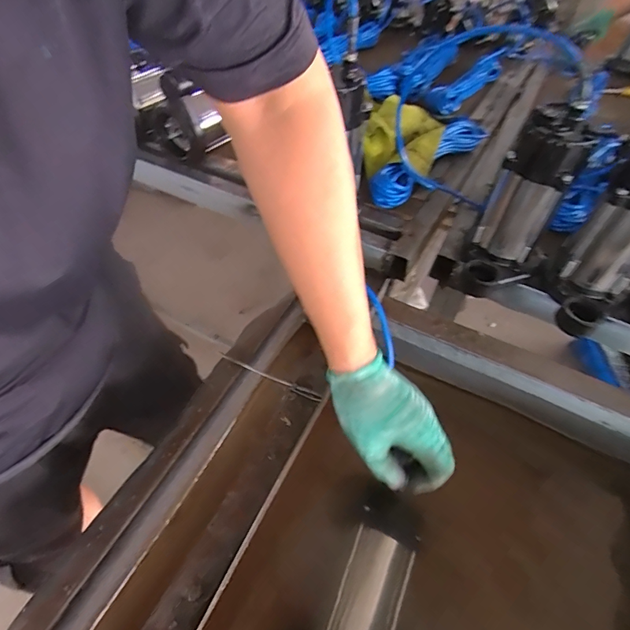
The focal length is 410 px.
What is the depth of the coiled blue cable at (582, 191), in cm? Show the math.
Endpoints: (620, 137), (559, 233)
True span ≈ 21.1 cm
Span in pixels = √((620 - 559)² + (233 - 137)²) = 114 px
Depth = focal length · true span / span in pixels = 410 · 21.1 / 114 = 75.9 cm
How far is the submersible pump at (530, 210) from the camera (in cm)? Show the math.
Endpoints: (573, 105), (474, 295)
True span ≈ 31.1 cm
Span in pixels = √((573 - 474)² + (295 - 105)²) = 214 px
Depth = focal length · true span / span in pixels = 410 · 31.1 / 214 = 59.6 cm
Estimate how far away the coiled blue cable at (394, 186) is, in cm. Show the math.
Endpoints: (391, 163), (391, 209)
True span ≈ 8.6 cm
Span in pixels = 209 - 163 = 46 px
Depth = focal length · true span / span in pixels = 410 · 8.6 / 46 = 76.7 cm
